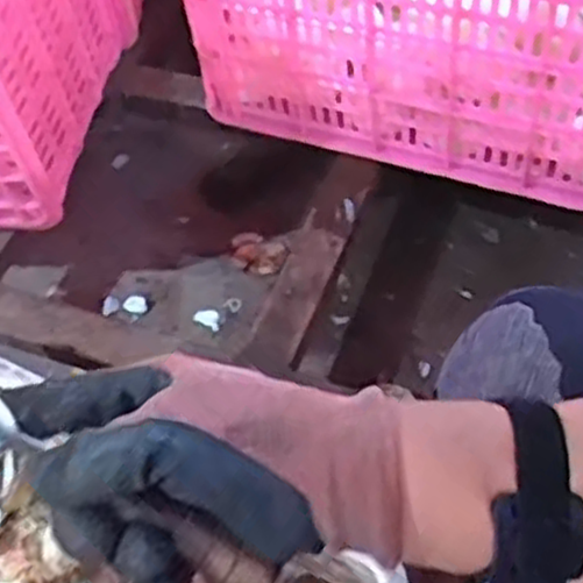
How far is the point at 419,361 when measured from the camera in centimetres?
96.0

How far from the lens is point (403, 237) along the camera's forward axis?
3.309ft

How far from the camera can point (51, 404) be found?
36.7 cm

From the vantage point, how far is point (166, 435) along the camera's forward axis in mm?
330

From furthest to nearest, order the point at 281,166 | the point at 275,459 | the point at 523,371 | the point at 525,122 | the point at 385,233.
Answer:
the point at 281,166, the point at 385,233, the point at 525,122, the point at 523,371, the point at 275,459

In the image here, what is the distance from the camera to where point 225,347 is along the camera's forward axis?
99.8 cm

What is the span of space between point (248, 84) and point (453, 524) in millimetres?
695

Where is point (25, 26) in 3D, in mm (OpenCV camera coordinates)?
(-244, -244, 811)

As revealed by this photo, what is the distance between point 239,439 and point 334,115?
26.16 inches

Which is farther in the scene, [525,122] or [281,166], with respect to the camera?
[281,166]

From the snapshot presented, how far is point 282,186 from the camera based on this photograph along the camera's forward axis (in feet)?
3.760

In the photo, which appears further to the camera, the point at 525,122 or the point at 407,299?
the point at 407,299

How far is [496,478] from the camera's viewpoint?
33.3cm

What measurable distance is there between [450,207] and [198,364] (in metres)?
0.708

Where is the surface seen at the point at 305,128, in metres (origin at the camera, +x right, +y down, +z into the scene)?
(0.016, -0.181, 0.977)

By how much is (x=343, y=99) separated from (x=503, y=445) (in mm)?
633

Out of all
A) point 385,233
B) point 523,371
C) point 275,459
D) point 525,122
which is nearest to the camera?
point 275,459

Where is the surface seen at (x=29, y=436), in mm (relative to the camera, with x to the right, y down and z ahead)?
(-104, 58, 364)

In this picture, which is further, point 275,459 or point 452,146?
point 452,146

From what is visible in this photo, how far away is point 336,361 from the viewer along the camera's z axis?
968 millimetres

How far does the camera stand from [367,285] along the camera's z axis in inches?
39.85

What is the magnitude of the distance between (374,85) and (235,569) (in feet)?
2.017

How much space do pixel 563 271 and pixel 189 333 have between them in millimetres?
448
